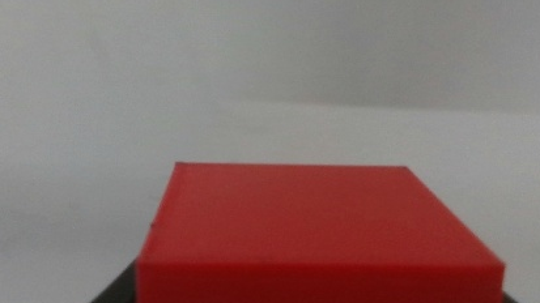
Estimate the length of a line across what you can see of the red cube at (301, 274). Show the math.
Real span ~ 6.6 cm
Endpoints: (137, 274), (502, 274)
Span in pixels = 502 - 137 = 365 px
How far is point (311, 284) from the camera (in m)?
0.10
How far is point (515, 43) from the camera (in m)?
0.18
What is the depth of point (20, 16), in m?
0.18
